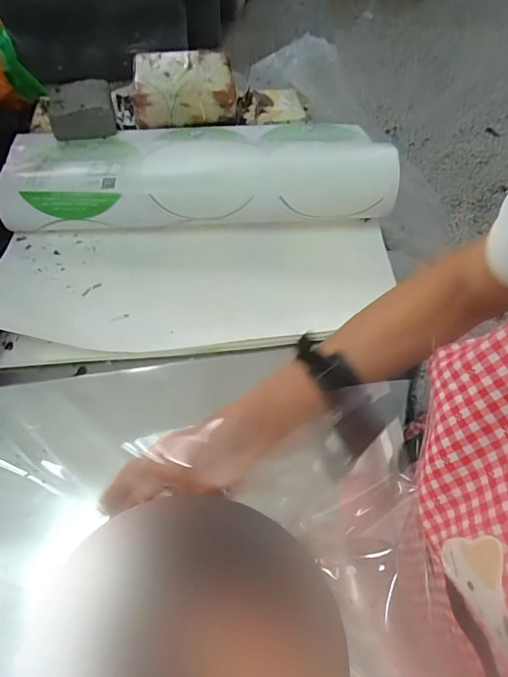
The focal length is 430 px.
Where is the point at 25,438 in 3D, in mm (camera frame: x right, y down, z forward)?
(-235, 103, 439)

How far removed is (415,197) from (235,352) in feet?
2.169

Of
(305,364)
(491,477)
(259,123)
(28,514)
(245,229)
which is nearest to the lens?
(491,477)

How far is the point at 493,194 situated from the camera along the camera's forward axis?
1.570m

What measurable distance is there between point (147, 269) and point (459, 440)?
402mm

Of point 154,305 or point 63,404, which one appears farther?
point 154,305

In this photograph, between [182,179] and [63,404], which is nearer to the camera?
[63,404]

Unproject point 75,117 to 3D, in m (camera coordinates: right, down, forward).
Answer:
(-0.243, -0.302, 0.583)

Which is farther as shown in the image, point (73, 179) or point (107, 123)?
point (107, 123)

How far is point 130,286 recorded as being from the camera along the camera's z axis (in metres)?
0.514

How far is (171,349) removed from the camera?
0.475m

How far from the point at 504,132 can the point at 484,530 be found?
199.7 centimetres

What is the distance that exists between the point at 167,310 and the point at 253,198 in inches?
6.94

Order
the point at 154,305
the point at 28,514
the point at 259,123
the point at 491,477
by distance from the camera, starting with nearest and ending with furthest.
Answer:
the point at 491,477
the point at 28,514
the point at 154,305
the point at 259,123

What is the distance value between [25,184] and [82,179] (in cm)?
6.9

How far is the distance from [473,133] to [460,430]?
6.259 feet

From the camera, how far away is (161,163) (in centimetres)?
54.2

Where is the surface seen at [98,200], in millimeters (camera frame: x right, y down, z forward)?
(-192, -170, 527)

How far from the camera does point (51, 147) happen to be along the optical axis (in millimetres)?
585

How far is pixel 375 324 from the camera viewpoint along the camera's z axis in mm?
370

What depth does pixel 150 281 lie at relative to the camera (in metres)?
0.516

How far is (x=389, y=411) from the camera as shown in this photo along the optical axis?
0.372 meters

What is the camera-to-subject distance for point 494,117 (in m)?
1.773
